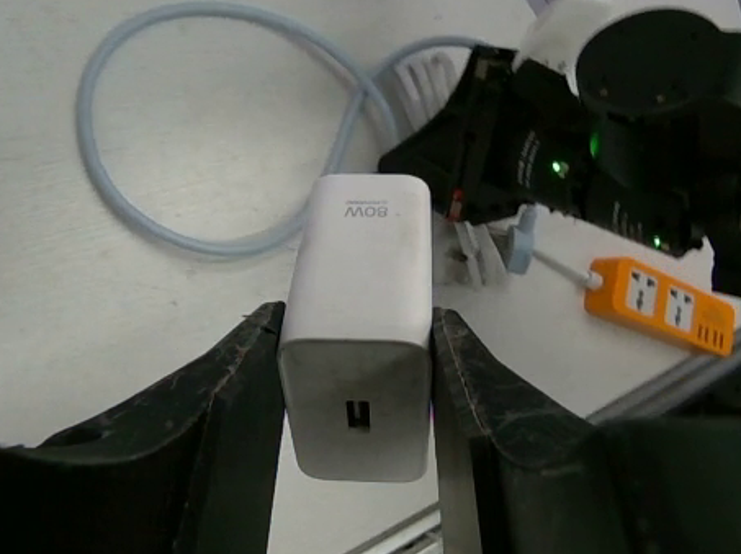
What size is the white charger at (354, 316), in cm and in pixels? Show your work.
Physical size ≈ 7.4 cm
Edges: (354, 175), (354, 479)
Size in pixels = 479 − 175 = 304 px
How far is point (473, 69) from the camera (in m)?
0.353
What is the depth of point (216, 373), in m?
0.100
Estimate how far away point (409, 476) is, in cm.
15.4
